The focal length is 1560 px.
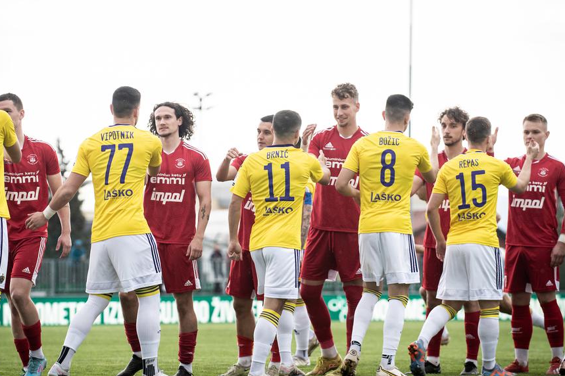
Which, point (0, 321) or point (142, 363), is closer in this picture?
point (142, 363)

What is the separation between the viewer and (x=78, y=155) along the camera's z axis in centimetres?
1444

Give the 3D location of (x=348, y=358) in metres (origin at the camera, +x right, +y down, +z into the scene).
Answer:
(0.64, 1.66, 15.19)

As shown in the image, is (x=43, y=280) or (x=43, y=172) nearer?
(x=43, y=172)

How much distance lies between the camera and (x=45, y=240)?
16674 millimetres

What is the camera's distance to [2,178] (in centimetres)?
1427

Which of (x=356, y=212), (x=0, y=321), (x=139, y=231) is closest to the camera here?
(x=139, y=231)

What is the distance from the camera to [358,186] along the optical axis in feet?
60.6

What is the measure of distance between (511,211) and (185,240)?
13.8 feet

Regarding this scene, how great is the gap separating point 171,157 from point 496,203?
3.53 meters

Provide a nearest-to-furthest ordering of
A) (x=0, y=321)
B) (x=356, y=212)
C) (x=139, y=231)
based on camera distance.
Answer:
(x=139, y=231) < (x=356, y=212) < (x=0, y=321)

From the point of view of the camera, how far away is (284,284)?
14668 mm

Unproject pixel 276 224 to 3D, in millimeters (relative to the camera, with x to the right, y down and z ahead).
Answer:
(-57, 350, 14928)

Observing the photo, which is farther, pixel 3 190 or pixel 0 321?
pixel 0 321

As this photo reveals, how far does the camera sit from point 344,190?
1575cm

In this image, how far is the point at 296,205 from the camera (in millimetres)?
15080

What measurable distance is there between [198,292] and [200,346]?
24.9 m

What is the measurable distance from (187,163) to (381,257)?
8.53 feet

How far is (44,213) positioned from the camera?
48.2ft

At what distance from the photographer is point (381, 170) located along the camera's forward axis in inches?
609

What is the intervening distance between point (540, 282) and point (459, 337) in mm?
16722

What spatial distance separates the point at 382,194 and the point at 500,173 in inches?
49.8

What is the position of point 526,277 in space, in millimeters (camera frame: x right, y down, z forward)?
(2870, 1048, 18339)
